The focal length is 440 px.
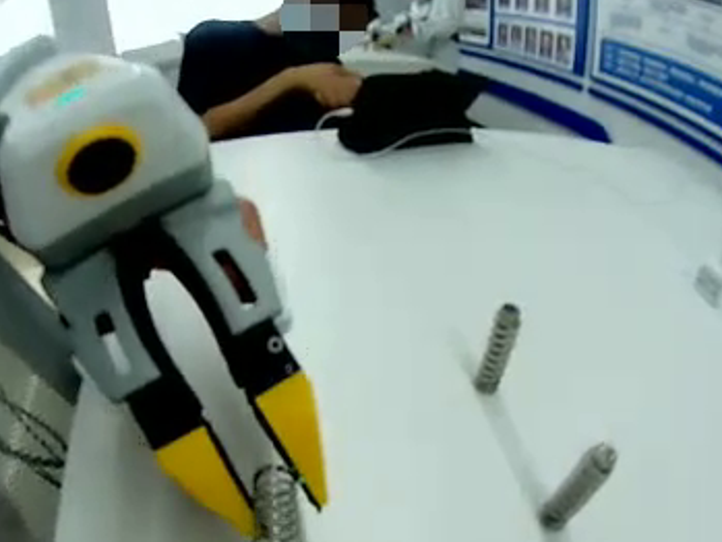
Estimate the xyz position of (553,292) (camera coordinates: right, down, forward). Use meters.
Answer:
(0.163, 0.012, 0.344)

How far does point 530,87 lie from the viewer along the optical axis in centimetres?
304.0

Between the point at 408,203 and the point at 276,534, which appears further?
the point at 408,203

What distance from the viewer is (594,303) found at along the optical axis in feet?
1.111

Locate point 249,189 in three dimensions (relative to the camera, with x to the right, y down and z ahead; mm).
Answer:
(-127, -98, 494)

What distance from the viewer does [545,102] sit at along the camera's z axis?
9.592 ft

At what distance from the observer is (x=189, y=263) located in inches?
6.21

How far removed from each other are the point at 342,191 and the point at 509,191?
8.37 inches

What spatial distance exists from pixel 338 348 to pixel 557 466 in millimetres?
153

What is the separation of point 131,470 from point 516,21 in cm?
373.5

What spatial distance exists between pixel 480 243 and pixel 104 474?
0.359m

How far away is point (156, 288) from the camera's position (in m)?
0.323

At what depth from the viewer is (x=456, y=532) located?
0.173 m

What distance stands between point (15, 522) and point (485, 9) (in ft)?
13.763

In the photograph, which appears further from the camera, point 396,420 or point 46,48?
point 396,420

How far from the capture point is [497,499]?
0.618 feet

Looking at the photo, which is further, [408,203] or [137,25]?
[137,25]

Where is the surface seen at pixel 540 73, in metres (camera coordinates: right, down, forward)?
(1.393, -1.526, 2.858)

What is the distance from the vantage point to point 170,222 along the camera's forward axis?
0.156m

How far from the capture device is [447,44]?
222.8 cm

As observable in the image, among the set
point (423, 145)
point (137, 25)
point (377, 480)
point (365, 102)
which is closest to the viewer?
point (377, 480)

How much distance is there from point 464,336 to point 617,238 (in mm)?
298

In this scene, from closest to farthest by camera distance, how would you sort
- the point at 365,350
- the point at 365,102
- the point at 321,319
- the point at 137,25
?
the point at 365,350
the point at 321,319
the point at 365,102
the point at 137,25
